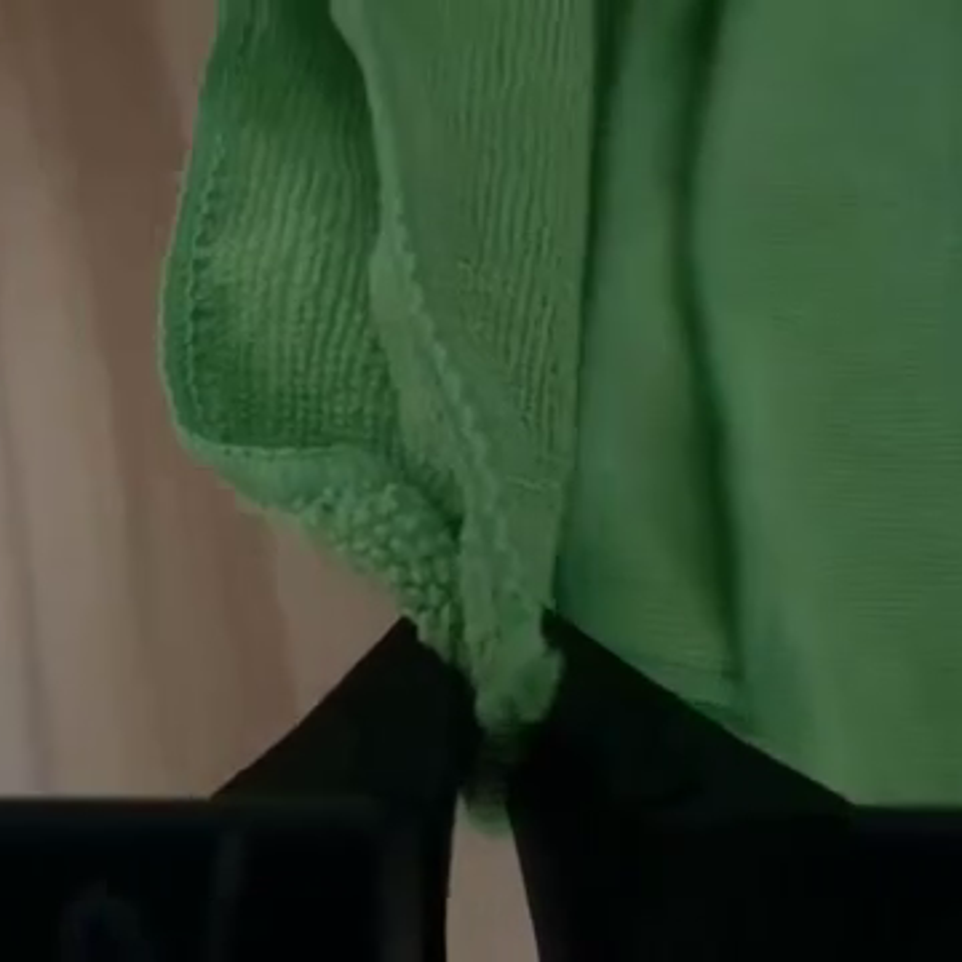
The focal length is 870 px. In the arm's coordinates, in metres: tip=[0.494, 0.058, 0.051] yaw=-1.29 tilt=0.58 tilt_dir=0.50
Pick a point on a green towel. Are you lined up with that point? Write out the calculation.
Green towel: at (754, 404)
Spot straight below the gripper: (507, 653)
Gap right in the picture ≈ 0.044 m
Gap up in the picture ≈ 0.042 m
Picture right, in the arm's axes = (cos(yaw), sin(yaw)) = (cos(-1.29), sin(-1.29)) = (0.277, -0.961)
Picture up, in the arm's axes = (-sin(yaw), cos(yaw)) = (0.961, 0.277)
Move = gap right × picture right + gap up × picture up = 0.044 × (0.277, -0.961) + 0.042 × (0.961, 0.277) = (0.053, -0.031) m
Target = tip + move = (0.494, 0.058) + (0.053, -0.031) = (0.547, 0.027) m
Length of the move = √(0.053² + (-0.031)²) = 0.061 m
Lined up (within 0.02 m)? 0.061 ≥ 0.02, so no
